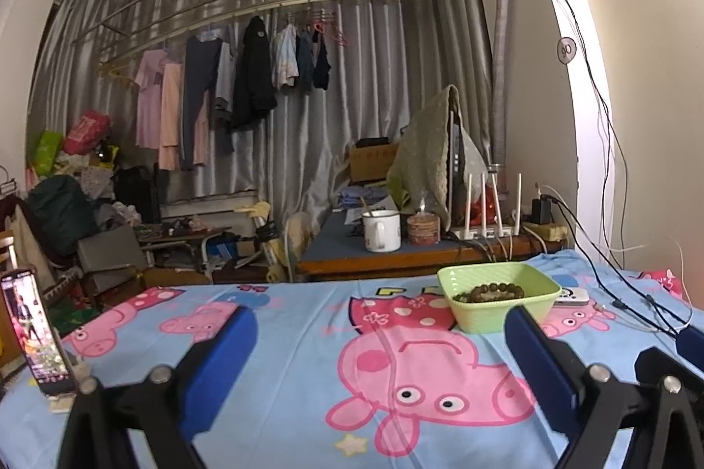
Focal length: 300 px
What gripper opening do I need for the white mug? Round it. 3 inches
